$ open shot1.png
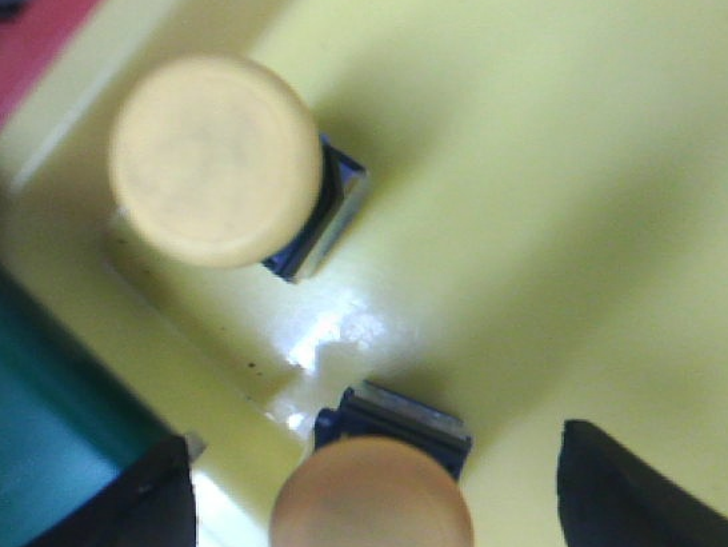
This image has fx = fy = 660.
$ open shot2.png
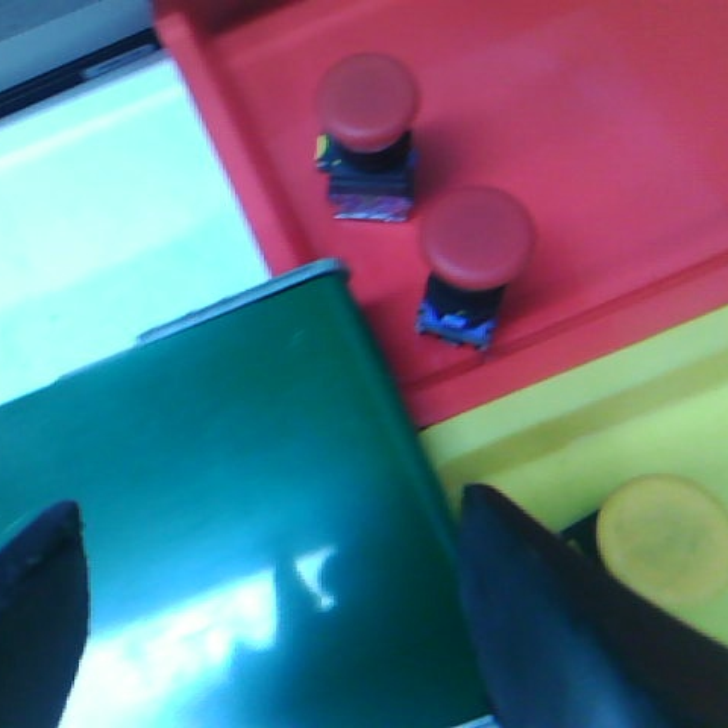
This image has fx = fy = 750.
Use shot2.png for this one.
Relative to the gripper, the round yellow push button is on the right.
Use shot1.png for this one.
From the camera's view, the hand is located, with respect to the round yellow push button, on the right.
